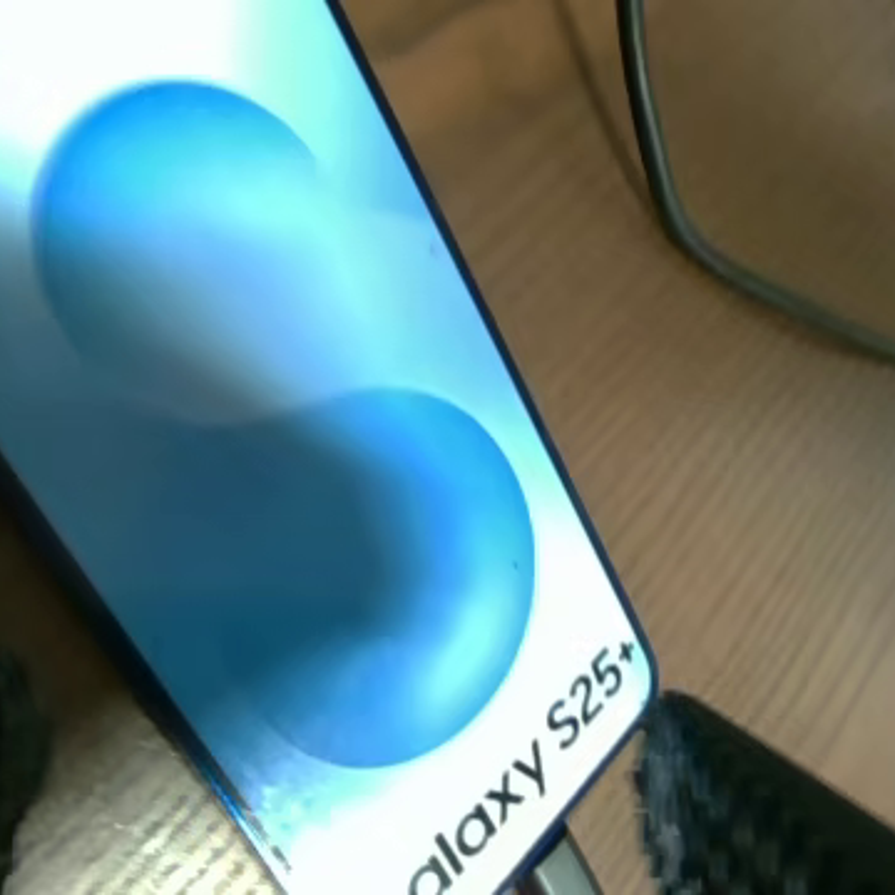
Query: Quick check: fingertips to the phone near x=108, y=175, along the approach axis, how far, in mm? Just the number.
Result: 32
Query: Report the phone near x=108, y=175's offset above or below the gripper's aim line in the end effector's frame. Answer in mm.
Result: up: 59
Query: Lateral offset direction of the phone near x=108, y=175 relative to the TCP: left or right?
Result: left
